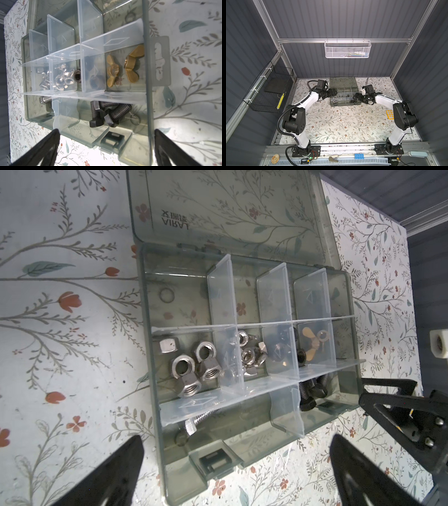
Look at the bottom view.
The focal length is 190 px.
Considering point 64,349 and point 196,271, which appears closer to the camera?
point 64,349

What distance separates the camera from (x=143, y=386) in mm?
191

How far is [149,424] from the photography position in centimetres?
19.1

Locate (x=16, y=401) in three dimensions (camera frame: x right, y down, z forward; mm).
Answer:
(-155, 44, 153)

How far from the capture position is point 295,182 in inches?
12.23

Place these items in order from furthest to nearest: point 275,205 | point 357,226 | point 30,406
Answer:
point 357,226 > point 275,205 > point 30,406

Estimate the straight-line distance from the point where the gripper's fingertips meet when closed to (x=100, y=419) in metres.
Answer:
0.141

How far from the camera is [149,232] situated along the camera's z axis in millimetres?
202

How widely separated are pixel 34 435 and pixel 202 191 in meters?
0.276

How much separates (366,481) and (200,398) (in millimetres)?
154

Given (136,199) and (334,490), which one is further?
(334,490)

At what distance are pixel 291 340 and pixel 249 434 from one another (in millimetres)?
120

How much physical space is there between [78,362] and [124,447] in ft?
0.392

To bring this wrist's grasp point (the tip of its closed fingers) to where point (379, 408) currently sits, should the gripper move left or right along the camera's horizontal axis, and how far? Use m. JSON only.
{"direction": "right", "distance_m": 0.170}

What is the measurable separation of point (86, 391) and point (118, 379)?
0.081 ft

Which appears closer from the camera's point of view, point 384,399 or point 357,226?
point 384,399

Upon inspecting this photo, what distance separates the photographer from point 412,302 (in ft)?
1.677

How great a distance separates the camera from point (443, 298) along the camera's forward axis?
0.490 metres

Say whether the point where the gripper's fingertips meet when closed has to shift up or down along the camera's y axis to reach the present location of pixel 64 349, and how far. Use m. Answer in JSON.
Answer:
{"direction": "up", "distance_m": 0.042}

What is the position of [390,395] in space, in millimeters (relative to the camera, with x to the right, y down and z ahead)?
(181, 59, 192)

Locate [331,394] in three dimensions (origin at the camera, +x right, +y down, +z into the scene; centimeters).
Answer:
(16.6, 8.1, 28.0)

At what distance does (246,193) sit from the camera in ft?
0.859

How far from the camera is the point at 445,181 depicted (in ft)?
1.322

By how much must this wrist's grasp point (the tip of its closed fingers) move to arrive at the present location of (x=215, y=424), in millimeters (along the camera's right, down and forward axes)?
(-15, 42, 124)

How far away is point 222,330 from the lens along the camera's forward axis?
208 mm

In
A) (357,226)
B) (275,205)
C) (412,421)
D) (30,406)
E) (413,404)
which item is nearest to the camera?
(30,406)

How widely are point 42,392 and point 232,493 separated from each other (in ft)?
0.705
